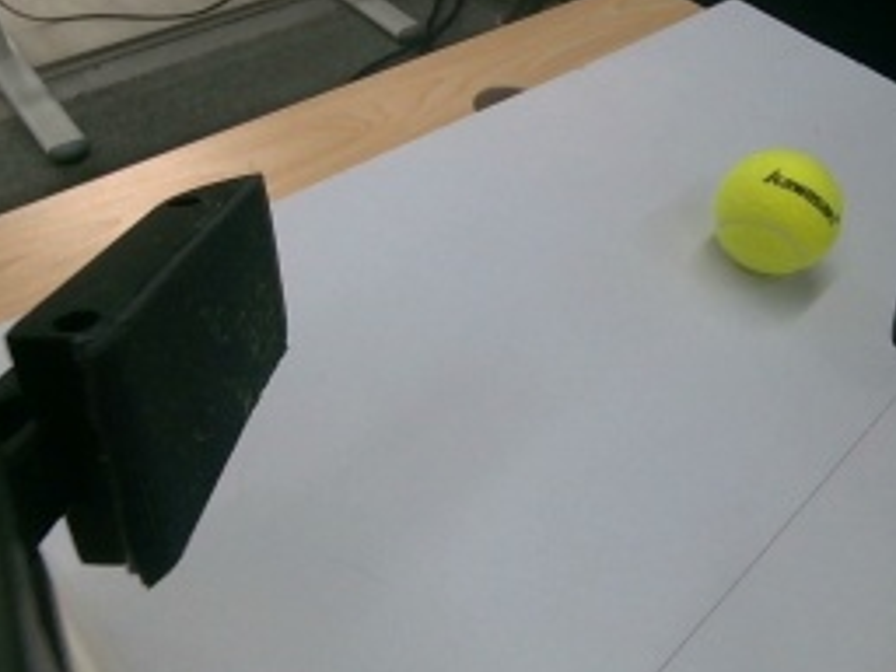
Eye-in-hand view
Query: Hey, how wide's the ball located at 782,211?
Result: approx. 0.063 m
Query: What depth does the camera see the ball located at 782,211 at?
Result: approx. 0.379 m
